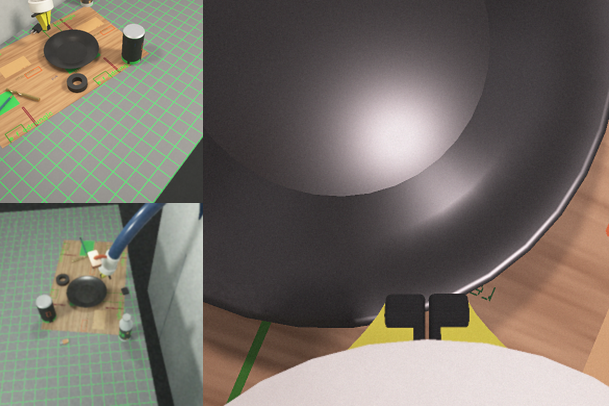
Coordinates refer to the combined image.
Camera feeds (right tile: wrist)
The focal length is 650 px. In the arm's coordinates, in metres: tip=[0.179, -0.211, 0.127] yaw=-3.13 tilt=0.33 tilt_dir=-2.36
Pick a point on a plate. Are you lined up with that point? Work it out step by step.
Plate: at (346, 122)
Spot straight below the gripper: (379, 281)
Gap right in the image: about -0.008 m
Gap up in the image: about 0.052 m
Image right, in the arm's axes = (cos(yaw), sin(yaw)) = (cos(-3.13), sin(-3.13)) = (-1.000, -0.012)
Image up, in the arm's axes = (-sin(yaw), cos(yaw)) = (0.012, -1.000)
Move = gap right * image right + gap up * image up = -0.008 * (-1.000, -0.012) + 0.052 * (0.012, -1.000) = (0.009, -0.052) m
Goal = tip + move = (0.179, -0.211) + (0.009, -0.052) = (0.188, -0.263) m
Distance to move = sqrt(0.009^2 + (-0.052)^2) = 0.053 m
Lined up (within 0.02 m)? 0.053 >= 0.02, so no
